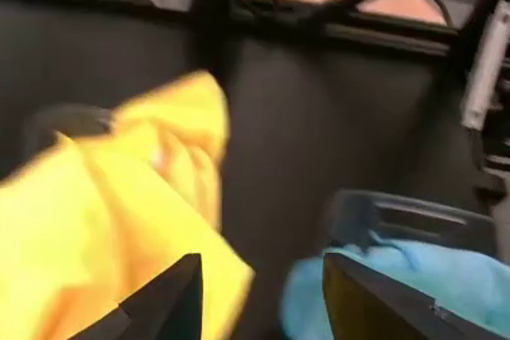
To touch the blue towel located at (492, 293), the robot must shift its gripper 7.2 inches right, 4.1 inches down and 6.2 inches forward.
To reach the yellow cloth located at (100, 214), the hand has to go left.
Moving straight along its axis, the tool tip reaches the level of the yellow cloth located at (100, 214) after 6.0 inches.
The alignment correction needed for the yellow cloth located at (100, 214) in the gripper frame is 3.6 inches left and 1.5 inches down.
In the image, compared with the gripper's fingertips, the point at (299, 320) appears lower.
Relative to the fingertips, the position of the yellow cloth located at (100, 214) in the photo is higher.
